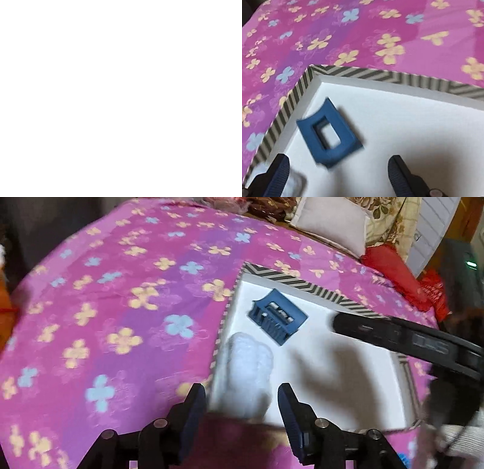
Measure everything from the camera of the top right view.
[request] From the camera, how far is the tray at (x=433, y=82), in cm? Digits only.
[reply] 18.3
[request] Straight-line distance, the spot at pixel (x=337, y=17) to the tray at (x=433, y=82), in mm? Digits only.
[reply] 291
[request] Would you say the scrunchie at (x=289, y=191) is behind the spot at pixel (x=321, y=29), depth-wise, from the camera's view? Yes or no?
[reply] No
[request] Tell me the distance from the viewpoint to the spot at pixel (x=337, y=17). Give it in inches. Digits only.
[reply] 15.0
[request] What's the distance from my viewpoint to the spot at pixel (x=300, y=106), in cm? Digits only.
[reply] 22.9
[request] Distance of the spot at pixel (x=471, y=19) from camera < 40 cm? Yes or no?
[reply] Yes
